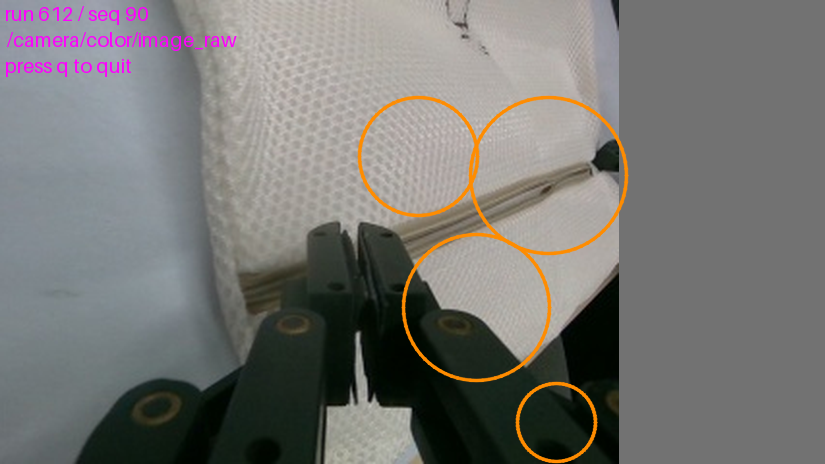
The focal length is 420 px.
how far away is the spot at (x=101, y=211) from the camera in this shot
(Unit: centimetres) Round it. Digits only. 11
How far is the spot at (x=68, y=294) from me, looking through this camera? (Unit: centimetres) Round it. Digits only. 11
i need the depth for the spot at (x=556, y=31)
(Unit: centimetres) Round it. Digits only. 33
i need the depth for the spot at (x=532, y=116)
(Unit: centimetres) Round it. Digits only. 29
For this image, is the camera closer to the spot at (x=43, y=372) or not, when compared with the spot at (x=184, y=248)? yes
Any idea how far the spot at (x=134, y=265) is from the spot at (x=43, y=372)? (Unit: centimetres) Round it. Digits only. 3
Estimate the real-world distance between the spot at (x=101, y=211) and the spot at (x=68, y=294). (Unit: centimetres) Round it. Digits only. 2
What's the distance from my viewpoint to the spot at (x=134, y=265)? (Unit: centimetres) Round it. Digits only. 12
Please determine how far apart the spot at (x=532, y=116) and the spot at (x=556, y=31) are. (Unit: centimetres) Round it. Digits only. 10
